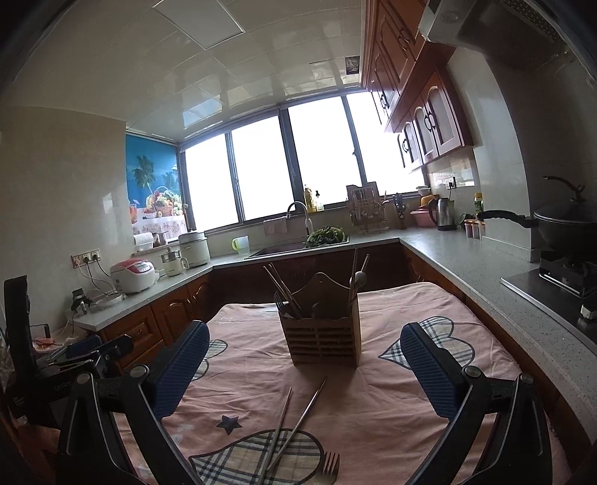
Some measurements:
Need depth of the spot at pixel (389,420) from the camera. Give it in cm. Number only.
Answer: 25.5
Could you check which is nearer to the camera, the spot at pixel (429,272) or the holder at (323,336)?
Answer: holder at (323,336)
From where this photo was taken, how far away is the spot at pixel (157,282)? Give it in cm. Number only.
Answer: 145.3
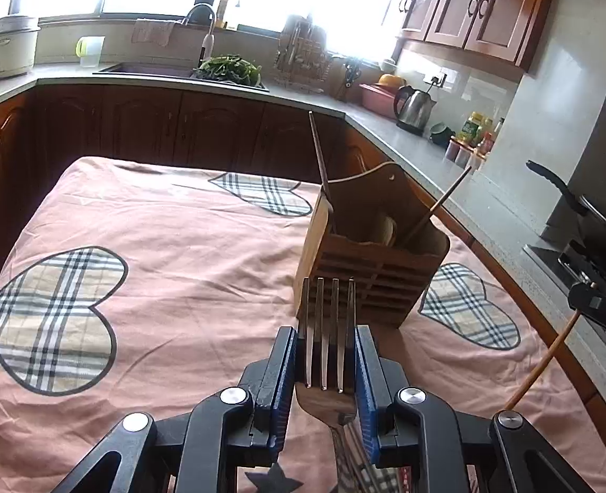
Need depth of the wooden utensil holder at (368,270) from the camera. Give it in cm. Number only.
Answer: 34.5
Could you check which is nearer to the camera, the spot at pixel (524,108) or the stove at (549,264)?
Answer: stove at (549,264)
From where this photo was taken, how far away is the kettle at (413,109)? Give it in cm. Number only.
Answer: 145.2
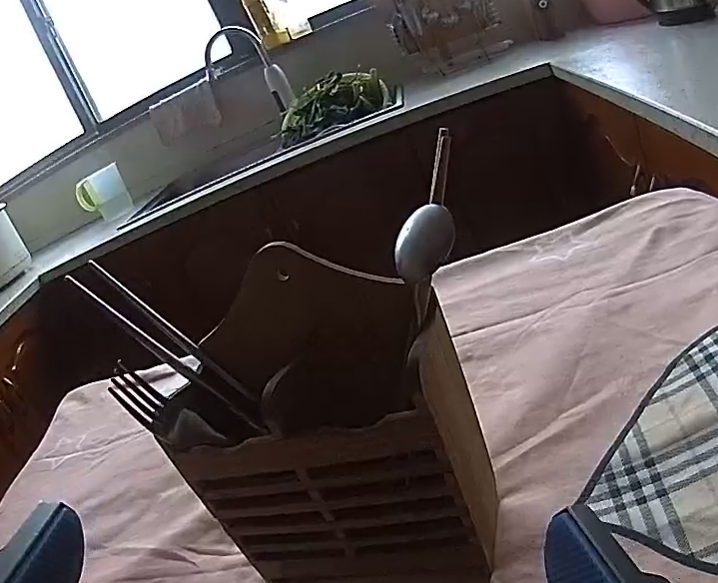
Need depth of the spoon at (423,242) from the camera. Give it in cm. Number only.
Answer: 27.0
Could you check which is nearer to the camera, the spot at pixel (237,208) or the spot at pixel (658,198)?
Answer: spot at pixel (658,198)
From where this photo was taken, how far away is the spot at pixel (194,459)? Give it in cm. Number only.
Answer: 30.3
